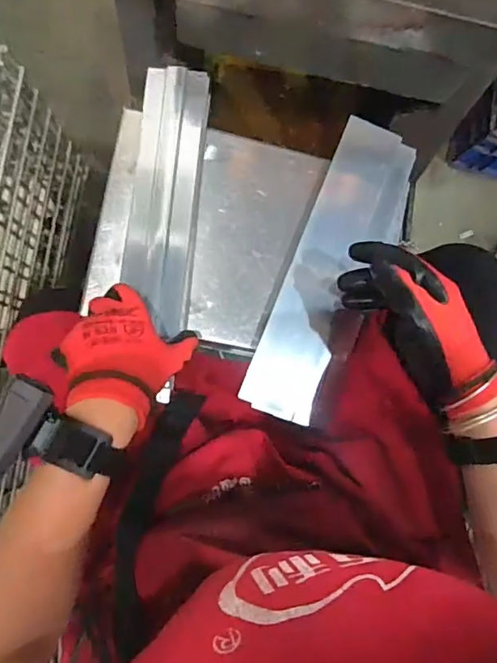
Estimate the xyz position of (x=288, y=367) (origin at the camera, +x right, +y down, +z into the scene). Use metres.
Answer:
(0.043, 0.039, 0.553)

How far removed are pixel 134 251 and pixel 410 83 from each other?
35.7 cm

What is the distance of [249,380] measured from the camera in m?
0.549

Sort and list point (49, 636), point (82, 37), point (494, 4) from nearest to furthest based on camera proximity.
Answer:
point (49, 636) → point (494, 4) → point (82, 37)

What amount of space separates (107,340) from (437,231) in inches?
38.14

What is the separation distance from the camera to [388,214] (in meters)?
0.574

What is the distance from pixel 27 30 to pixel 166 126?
78.3 centimetres

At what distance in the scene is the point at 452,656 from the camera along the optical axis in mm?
249

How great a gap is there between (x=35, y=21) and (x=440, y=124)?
86.0cm

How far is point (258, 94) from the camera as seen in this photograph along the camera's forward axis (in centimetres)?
107.5

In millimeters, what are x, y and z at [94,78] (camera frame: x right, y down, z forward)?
(-305, -507, 1105)

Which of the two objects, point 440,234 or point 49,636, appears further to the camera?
point 440,234

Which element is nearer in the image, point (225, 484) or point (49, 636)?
point (49, 636)

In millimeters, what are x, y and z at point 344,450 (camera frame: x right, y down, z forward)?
(93, 114, 489)

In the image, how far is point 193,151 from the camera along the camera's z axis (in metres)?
0.548

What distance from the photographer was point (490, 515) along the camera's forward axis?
397 mm

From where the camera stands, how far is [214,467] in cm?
50.1

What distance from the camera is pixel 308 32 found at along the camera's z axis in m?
0.528

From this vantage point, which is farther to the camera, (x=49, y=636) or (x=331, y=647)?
(x=49, y=636)

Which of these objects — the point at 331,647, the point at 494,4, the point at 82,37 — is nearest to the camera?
the point at 331,647

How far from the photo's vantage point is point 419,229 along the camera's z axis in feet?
3.962

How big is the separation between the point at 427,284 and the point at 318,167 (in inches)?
9.17

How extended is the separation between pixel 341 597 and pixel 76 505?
7.79 inches
